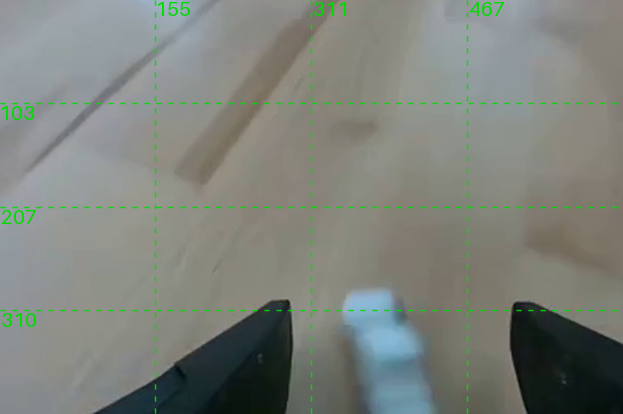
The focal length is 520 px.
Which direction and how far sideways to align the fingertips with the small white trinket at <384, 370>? My estimate is 5 millimetres left.
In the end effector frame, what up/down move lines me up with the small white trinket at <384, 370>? 4 millimetres down in the wrist view.
